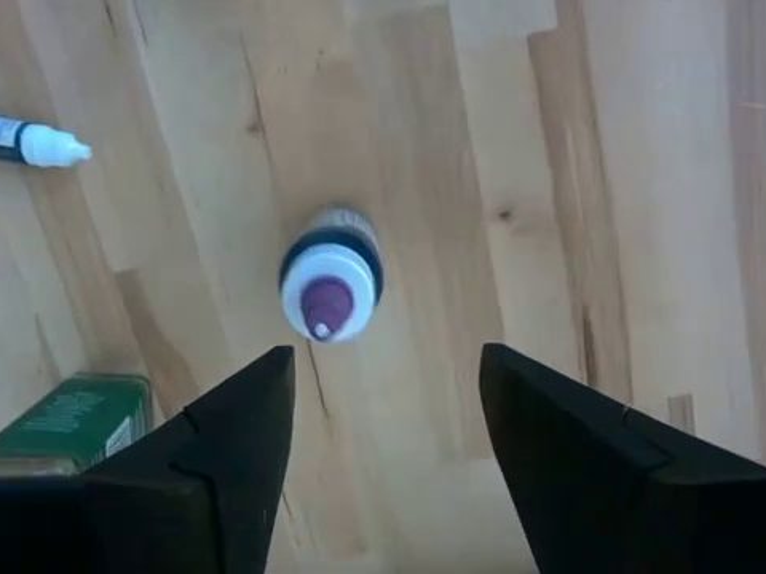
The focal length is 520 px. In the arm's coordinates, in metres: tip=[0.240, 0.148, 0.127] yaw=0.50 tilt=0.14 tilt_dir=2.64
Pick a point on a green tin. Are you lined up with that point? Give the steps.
Green tin: pixel (67, 421)
Spot straight below the gripper: (395, 254)
Gap right in the picture ≈ -0.136 m
Gap up in the picture ≈ -0.064 m
Picture right, in the arm's axes = (cos(yaw), sin(yaw)) = (cos(0.50), sin(0.50)) = (0.878, 0.479)
Picture up, in the arm's axes = (-sin(yaw), cos(yaw)) = (-0.479, 0.878)
Move = gap right × picture right + gap up × picture up = -0.136 × (0.878, 0.479) + (-0.064) × (-0.479, 0.878) = (-0.089, -0.121) m
New position = tip + move = (0.240, 0.148) + (-0.089, -0.121) = (0.151, 0.027) m
Length of the move = √((-0.089)² + (-0.121)²) = 0.150 m
Lined up (within 0.02 m)? 0.150 ≥ 0.02, so no
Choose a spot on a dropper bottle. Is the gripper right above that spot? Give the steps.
Dropper bottle: pixel (26, 145)
Spot straight below the gripper: (395, 254)
Gap right in the picture ≈ -0.155 m
Gap up in the picture ≈ 0.050 m
Picture right, in the arm's axes = (cos(yaw), sin(yaw)) = (cos(0.50), sin(0.50)) = (0.878, 0.479)
Picture up, in the arm's axes = (-sin(yaw), cos(yaw)) = (-0.479, 0.878)
Move = gap right × picture right + gap up × picture up = -0.155 × (0.878, 0.479) + 0.050 × (-0.479, 0.878) = (-0.160, -0.030) m
New position = tip + move = (0.240, 0.148) + (-0.160, -0.030) = (0.080, 0.118) m
Length of the move = √((-0.160)² + (-0.030)²) = 0.163 m
Lined up (within 0.02 m)? 0.163 ≥ 0.02, so no
